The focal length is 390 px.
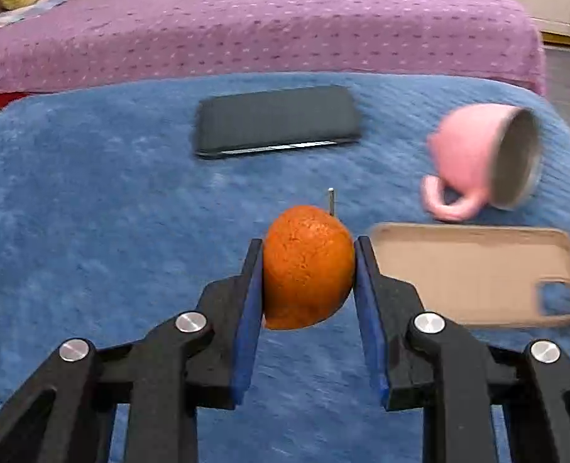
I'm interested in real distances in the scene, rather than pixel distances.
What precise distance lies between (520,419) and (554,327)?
17.9 cm

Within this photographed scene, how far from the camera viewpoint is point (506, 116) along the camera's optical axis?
230 millimetres

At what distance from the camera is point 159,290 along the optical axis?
0.793ft

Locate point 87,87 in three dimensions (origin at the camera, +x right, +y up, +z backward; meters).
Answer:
(-0.589, 0.393, -0.974)

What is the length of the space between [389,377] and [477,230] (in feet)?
0.681

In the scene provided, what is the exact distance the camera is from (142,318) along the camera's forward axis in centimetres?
22.7

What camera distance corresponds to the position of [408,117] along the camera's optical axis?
0.353m

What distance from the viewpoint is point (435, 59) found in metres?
0.865

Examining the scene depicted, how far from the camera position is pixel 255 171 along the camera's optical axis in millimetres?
321

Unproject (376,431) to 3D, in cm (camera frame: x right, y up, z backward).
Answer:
(4.2, -10.1, -17.1)

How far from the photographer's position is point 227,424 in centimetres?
17.9

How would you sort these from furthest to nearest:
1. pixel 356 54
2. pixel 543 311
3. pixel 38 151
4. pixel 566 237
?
1. pixel 356 54
2. pixel 38 151
3. pixel 566 237
4. pixel 543 311

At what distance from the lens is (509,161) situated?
280mm

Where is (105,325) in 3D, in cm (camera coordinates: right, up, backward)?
(-11.3, -6.4, -22.3)

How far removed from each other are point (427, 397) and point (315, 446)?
0.126m

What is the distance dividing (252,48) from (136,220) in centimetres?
74.5

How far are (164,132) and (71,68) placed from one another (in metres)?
0.841

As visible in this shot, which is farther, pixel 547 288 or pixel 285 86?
pixel 285 86

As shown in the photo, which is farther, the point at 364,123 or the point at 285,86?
the point at 285,86

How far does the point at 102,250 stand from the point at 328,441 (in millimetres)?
202

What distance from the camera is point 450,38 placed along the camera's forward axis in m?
0.823

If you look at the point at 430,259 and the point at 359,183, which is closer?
the point at 430,259

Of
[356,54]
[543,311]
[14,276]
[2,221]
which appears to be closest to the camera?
[543,311]
